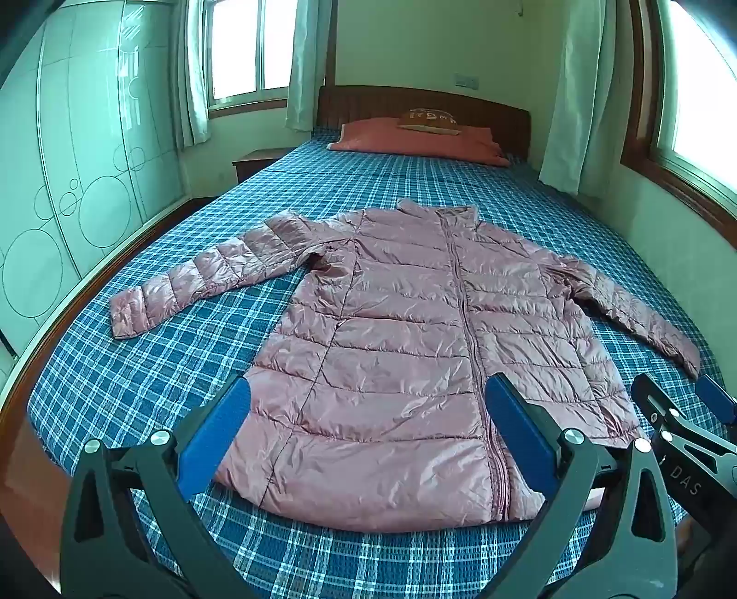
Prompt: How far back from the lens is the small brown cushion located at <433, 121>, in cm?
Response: ~132.6 centimeters

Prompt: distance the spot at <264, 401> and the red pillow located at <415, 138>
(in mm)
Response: ~1502 millimeters

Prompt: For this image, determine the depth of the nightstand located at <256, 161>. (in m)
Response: ~1.627 meters

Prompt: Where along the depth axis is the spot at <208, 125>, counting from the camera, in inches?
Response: ~68.7 inches

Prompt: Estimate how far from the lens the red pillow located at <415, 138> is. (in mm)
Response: ~1348 millimeters

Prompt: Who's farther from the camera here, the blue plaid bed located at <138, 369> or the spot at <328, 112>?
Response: The spot at <328, 112>

